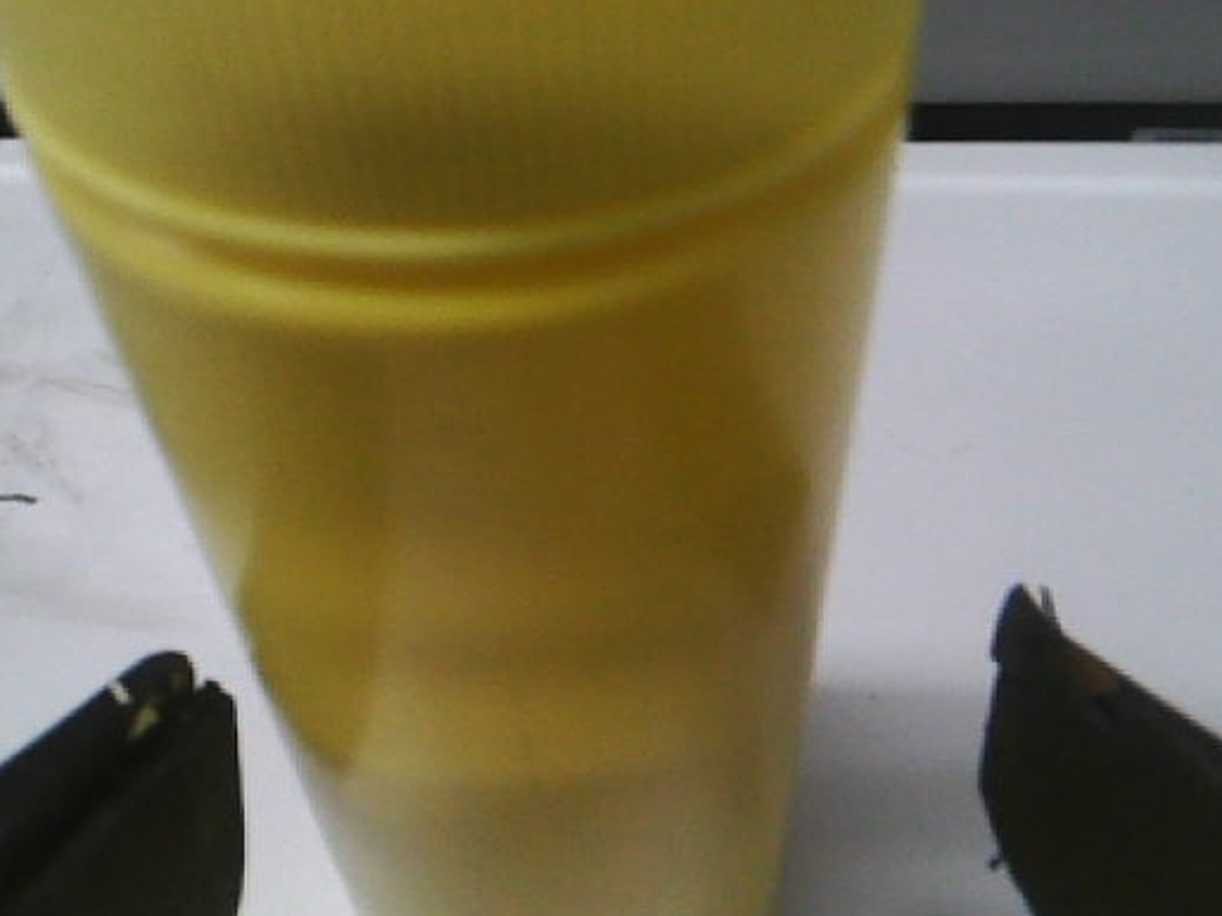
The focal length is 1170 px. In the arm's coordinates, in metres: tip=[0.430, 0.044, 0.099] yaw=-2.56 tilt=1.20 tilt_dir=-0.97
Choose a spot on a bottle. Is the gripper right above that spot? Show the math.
Bottle: at (513, 461)
Going straight down, the gripper lands at: (621, 882)
Error right in the image ≈ -0.004 m
Error up in the image ≈ -0.010 m, after correcting for the viewing angle (in raw pixels, the point is above the landing spot)
Image right, in the arm's axes = (cos(yaw), sin(yaw)) = (cos(-2.56), sin(-2.56)) = (-0.836, -0.549)
Image up, in the arm's axes = (-sin(yaw), cos(yaw)) = (0.549, -0.836)
Move = error right · image right + error up · image up = -0.004 · (-0.836, -0.549) + (-0.010) · (0.549, -0.836) = (-0.002, 0.011) m
Target = tip + move = (0.430, 0.044) + (-0.002, 0.011) = (0.428, 0.055) m
Length of the move = √((-0.002)² + 0.011²) = 0.011 m
Lined up (within 0.02 m)? 0.011 < 0.02, so yes
